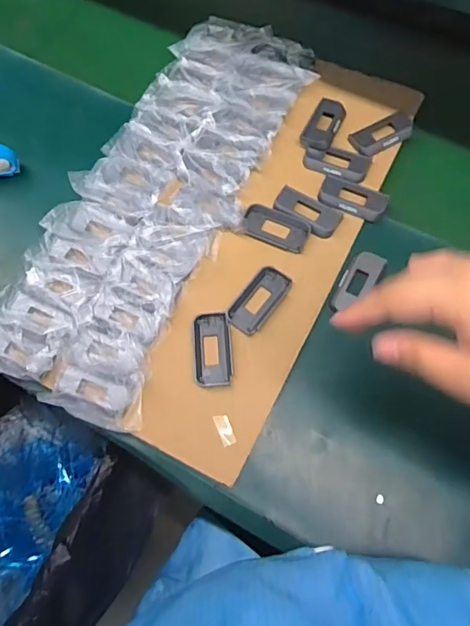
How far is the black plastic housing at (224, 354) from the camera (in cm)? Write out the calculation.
Opposite edges: (212, 313), (215, 387)
True size ≈ 7.6 cm
Size in pixels = sqrt((215 - 212)^2 + (387 - 313)^2) = 74 px
Focal length ≈ 490 px
Distance from the camera = focal length * true size / size in pixels = 490 * 7.6 / 74 = 50.3 cm
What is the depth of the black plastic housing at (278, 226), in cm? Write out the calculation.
Opposite edges: (244, 216), (306, 241)
True size ≈ 7.4 cm
Size in pixels = sqrt((306 - 244)^2 + (241 - 216)^2) = 67 px
Distance from the camera = focal length * true size / size in pixels = 490 * 7.4 / 67 = 54.1 cm
